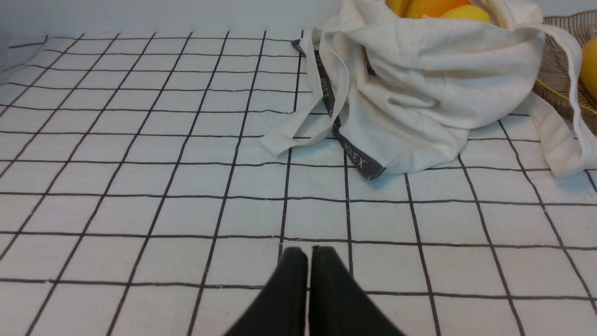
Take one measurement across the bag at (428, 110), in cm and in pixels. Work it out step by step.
Real size: about 11.8 cm
Edge pixels: (428, 18), (428, 167)
Size in pixels = 167 - 18 = 149 px
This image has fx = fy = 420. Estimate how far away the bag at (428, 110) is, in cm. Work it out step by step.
Depth = focal length * real size / size in pixels = 420 * 11.8 / 149 = 33.3 cm
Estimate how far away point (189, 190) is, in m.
0.33
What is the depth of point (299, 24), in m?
0.54
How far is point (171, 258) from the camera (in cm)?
28.4
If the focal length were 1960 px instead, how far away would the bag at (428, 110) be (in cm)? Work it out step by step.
Depth = focal length * real size / size in pixels = 1960 * 11.8 / 149 = 155.2 cm
